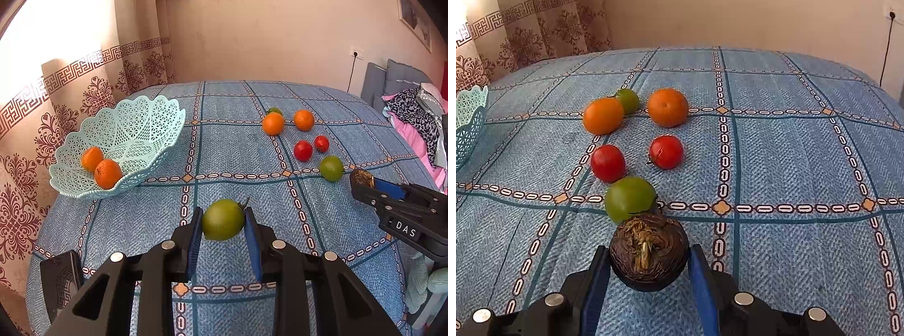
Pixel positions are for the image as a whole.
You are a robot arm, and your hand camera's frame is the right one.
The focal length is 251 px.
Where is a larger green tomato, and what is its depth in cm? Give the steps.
Pixel: (629, 197)
Edges: (604, 207), (653, 187)
Apparent span = √((653 − 604)² + (207 − 187)²) = 53 px
Real span ≈ 3.4 cm
Distance from the camera = focal length × real span ÷ apparent span = 251 × 3.4 ÷ 53 = 16.1 cm
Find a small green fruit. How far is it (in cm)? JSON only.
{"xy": [628, 100], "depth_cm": 25.9}
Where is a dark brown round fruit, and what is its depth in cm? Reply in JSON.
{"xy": [648, 251], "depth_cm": 10.6}
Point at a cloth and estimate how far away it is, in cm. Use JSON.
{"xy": [773, 157], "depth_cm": 19.7}
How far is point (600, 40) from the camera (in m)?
1.059
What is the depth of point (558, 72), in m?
0.402
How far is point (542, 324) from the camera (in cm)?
6.2
